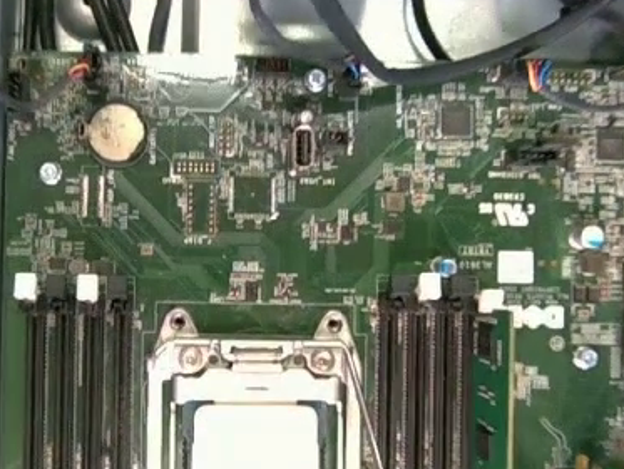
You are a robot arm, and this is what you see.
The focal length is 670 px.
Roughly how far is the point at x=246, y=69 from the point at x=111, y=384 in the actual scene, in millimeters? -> Around 123mm
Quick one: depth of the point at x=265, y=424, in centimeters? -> Around 22.8cm
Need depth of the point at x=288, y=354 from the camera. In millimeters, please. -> Around 234mm
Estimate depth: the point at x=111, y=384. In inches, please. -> Around 9.0in
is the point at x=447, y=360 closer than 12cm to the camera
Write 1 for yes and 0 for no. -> 0
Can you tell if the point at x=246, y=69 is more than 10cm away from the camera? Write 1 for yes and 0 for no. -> 1
